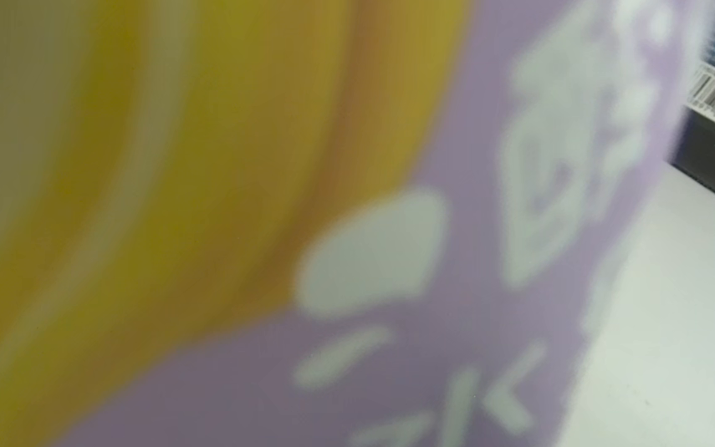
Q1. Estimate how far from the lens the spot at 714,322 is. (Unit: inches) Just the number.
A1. 10.2

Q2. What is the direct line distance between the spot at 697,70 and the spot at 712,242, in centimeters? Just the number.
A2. 6.6

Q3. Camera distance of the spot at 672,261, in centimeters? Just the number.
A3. 27.3

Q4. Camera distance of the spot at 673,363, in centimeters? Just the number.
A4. 24.4

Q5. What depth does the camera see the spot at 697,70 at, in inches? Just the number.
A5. 10.8

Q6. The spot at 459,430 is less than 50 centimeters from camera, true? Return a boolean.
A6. True

